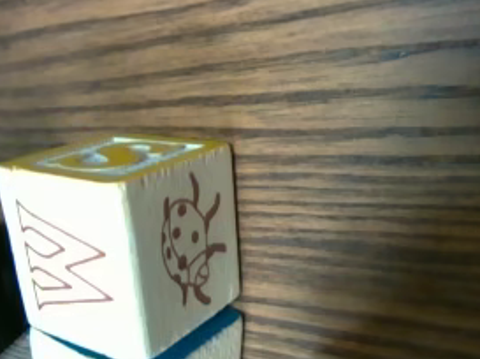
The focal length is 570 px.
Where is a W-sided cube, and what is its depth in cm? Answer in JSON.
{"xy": [118, 201], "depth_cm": 8.2}
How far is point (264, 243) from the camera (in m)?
0.107
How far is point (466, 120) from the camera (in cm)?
8.0
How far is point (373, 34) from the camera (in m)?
0.083
